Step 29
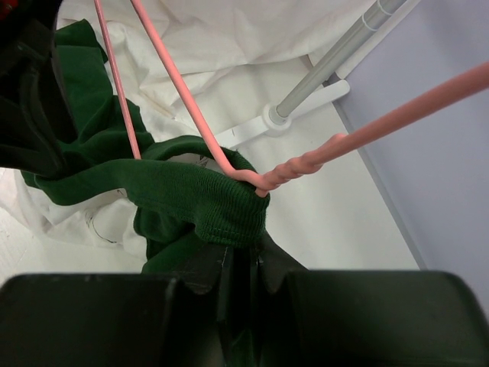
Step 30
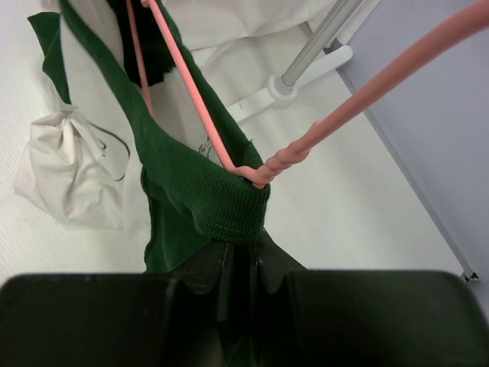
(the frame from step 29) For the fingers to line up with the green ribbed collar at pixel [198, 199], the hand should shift 1.7 cm left.
